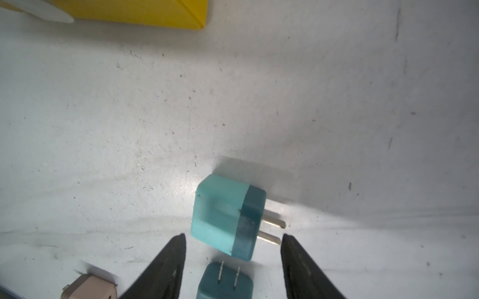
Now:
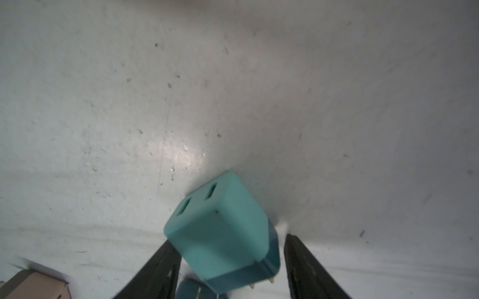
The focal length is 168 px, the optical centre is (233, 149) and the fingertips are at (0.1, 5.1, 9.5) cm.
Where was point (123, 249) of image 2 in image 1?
[161, 238]
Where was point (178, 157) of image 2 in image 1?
[198, 146]
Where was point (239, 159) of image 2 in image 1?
[239, 139]
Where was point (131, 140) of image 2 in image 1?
[167, 140]
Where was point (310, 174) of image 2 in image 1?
[292, 140]
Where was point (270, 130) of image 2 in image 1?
[256, 113]
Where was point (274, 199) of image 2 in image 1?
[271, 166]
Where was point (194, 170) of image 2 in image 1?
[210, 154]
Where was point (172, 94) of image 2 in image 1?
[191, 103]
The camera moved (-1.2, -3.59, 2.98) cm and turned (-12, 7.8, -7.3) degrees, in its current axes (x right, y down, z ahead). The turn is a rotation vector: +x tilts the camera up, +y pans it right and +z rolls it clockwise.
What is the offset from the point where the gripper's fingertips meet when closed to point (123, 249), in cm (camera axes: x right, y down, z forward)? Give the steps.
Same point in image 1: (161, 238)
Lens distortion: small
Without the rotation = (161, 238) rotated by (12, -7.8, 7.3) degrees = (131, 191)
Shift in y = 191 − 249 = -58 px
Pixels from centre = 191 − 149 = 42 px
Depth = (focal length × move down − pixels from centre × move ahead) ÷ shift = (168 × (-3.59) − 42 × 2.98) ÷ (-58) = (-603.12 − 125.16) ÷ (-58) = -728.28 ÷ (-58) = 12.6 cm
Right of the camera ≈ -8.3 cm
Down from the camera ≈ 7.0 cm
Offset = (right, down, depth) − fingertips = (-8.3, 7.0, 12.6) − (0.1, 5.1, 9.5) = (-8.4, 1.9, 3.1) cm
Between the fingers? no
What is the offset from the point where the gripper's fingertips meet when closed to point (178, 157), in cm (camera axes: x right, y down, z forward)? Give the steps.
Same point in image 1: (198, 146)
Lens distortion: small
Without the rotation = (198, 146) rotated by (12, -7.8, 7.3) degrees = (175, 103)
Shift in y = 103 − 157 = -54 px
Pixels from centre = 103 − 149 = -46 px
Depth = (focal length × move down − pixels from centre × move ahead) ÷ shift = (168 × (-3.59) − (-46) × 2.98) ÷ (-54) = (-603.12 − (-137.08)) ÷ (-54) = -466.04 ÷ (-54) = 8.6 cm
Right of the camera = (x − centre x) × depth ÷ focal length = (178 − 233) × 8.6 ÷ 168 = -2.8 cm
Down from the camera = (y − centre y) × depth ÷ focal length = (157 − 149) × 8.6 ÷ 168 = 0.4 cm
Offset = (right, down, depth) − fingertips = (-2.8, 0.4, 8.6) − (0.1, 5.1, 9.5) = (-2.9, -4.7, -0.9) cm
Between the fingers? no
